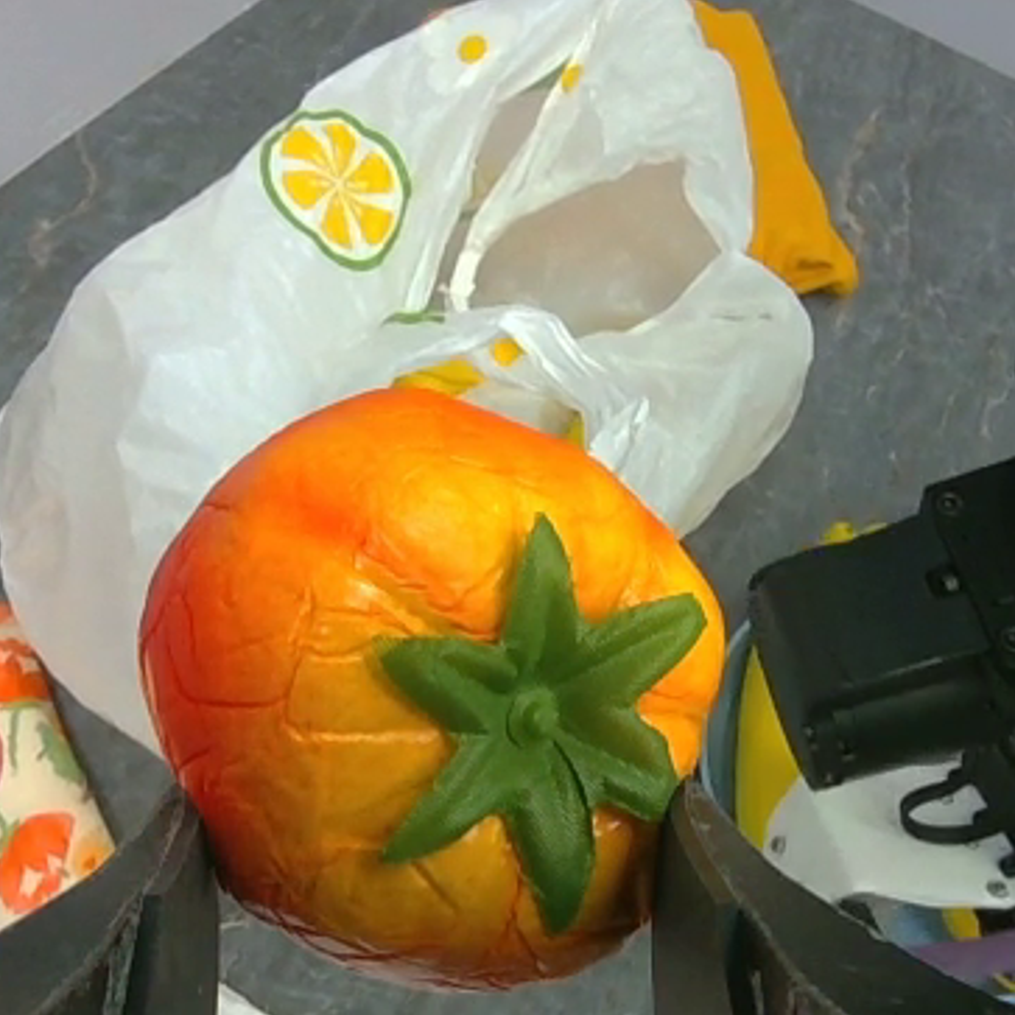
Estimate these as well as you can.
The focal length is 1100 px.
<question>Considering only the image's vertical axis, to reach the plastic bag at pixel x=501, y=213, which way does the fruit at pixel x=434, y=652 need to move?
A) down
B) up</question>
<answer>B</answer>
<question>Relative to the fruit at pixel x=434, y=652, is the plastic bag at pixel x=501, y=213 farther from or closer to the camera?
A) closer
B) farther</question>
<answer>B</answer>
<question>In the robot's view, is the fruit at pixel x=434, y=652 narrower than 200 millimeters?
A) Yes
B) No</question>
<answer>A</answer>
